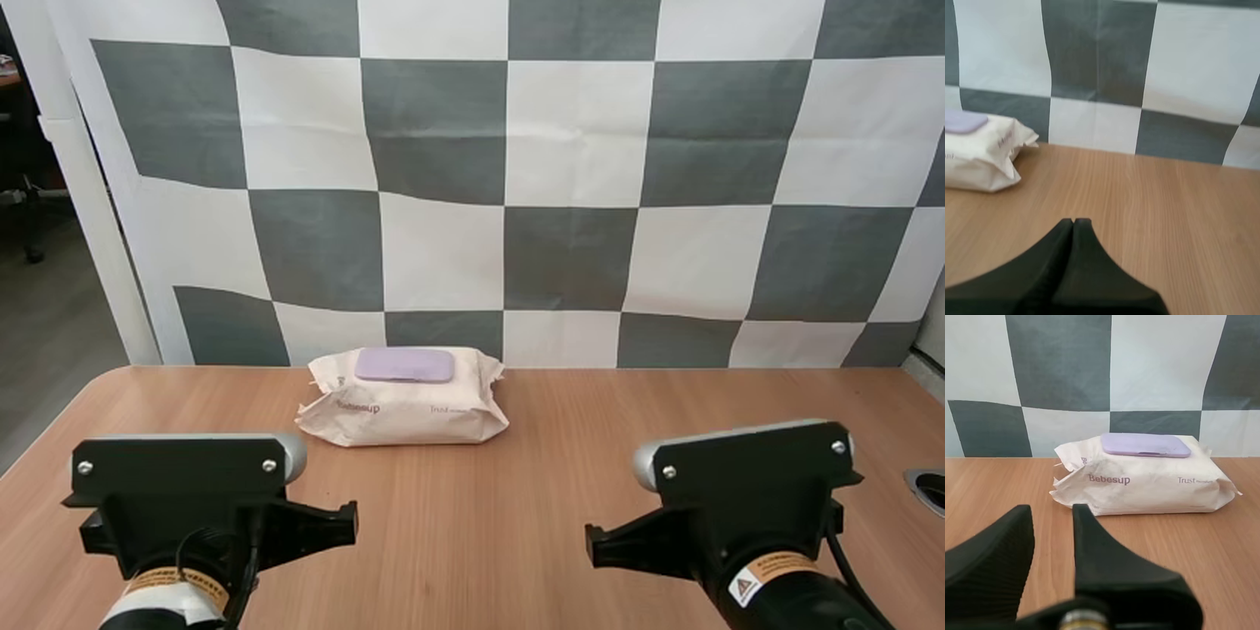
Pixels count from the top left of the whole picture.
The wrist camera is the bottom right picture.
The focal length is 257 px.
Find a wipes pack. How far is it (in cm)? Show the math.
Position in the image: (1146, 488)
Opposite edges: (1067, 475), (1221, 471)
Size in pixels = √((1221 − 1067)² + (475 − 471)²) = 154 px
Real size ≈ 18.2 cm
Depth = focal length × real size ÷ size in pixels = 257 × 18.2 ÷ 154 = 30.4 cm
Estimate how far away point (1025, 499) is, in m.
0.360
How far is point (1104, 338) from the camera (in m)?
0.376
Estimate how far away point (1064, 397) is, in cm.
42.0
